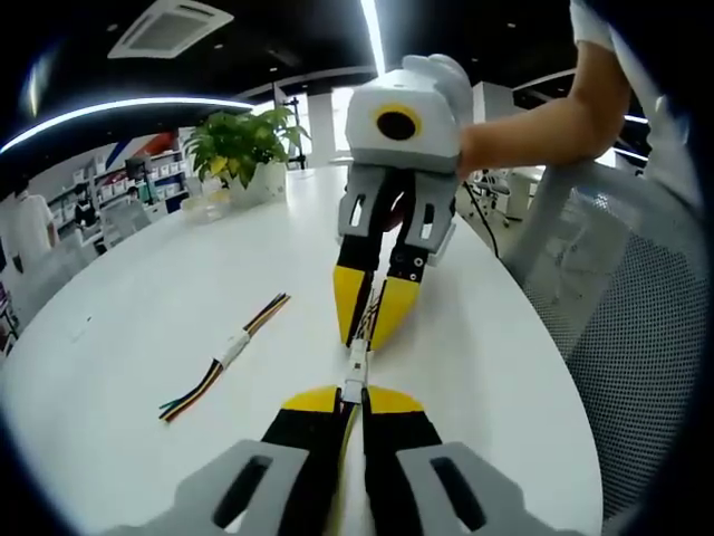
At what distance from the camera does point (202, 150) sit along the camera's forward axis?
512 millimetres

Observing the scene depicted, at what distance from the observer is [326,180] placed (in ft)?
3.216

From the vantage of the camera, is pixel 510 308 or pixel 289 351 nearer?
pixel 289 351

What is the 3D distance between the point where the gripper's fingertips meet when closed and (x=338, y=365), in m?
0.034

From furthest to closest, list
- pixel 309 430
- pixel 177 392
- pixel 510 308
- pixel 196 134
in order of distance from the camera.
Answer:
pixel 196 134, pixel 510 308, pixel 177 392, pixel 309 430

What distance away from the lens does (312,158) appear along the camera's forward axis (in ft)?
16.522

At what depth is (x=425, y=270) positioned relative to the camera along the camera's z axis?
0.845 ft

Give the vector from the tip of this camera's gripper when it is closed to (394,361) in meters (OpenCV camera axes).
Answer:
(0.031, 0.008, 0.031)

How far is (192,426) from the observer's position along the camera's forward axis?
0.105 m

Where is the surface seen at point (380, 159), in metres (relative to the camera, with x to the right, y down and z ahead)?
(0.020, -0.085, 0.154)

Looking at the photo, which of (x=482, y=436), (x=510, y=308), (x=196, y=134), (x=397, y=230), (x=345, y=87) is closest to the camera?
(x=482, y=436)

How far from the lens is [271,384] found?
142 millimetres

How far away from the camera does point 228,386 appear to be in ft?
0.451

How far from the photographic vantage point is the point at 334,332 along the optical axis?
7.28 inches

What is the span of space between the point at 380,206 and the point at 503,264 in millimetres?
207

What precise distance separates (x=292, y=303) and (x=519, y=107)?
19.489ft

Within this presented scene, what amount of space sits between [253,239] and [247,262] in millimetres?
95

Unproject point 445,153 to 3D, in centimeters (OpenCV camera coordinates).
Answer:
(6.0, -8.1, 13.0)

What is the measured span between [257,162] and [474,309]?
65.2 cm

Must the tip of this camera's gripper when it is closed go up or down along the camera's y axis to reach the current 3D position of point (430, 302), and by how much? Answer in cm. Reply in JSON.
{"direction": "up", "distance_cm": 2.8}

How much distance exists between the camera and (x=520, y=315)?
179mm

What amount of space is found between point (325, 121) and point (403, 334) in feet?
19.108

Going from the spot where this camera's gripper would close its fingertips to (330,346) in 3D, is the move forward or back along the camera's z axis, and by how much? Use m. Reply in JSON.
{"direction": "forward", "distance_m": 0.047}

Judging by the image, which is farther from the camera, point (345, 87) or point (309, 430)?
point (345, 87)

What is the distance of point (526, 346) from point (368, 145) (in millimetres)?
194

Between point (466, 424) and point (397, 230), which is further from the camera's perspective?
point (397, 230)

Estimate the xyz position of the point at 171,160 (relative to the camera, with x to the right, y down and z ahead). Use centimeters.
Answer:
(-451.1, -289.7, 397.2)
